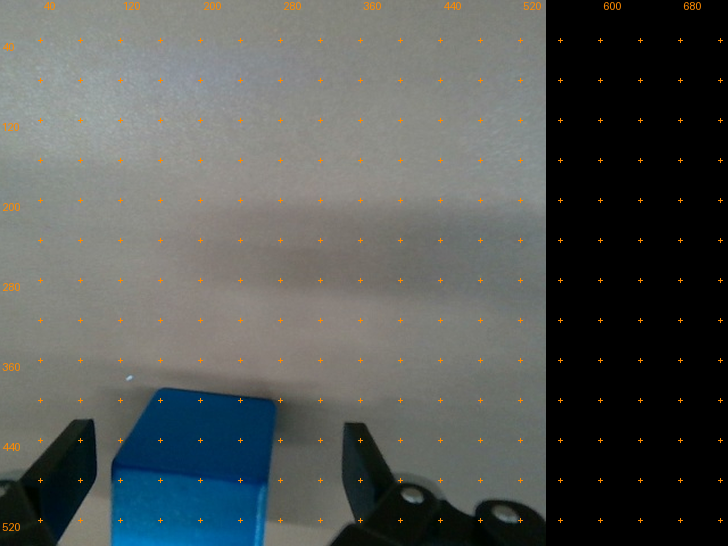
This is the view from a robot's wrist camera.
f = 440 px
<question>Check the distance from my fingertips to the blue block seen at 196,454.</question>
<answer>around 26 mm</answer>
